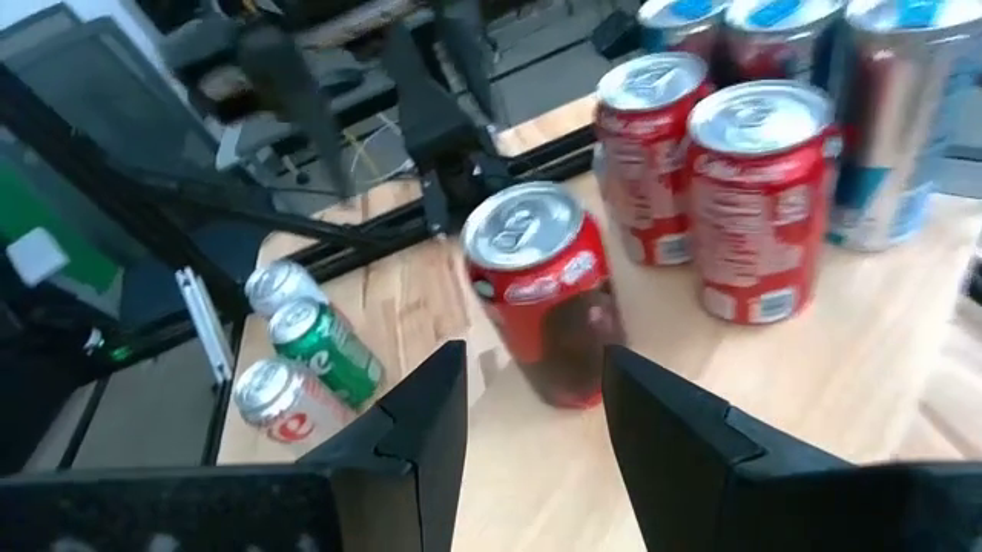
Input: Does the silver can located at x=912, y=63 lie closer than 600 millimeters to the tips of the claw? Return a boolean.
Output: true
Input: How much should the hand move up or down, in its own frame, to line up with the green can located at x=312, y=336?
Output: 158 millimeters down
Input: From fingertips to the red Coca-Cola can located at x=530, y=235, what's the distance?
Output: approximately 117 millimeters
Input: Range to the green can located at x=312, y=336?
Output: approximately 458 millimeters
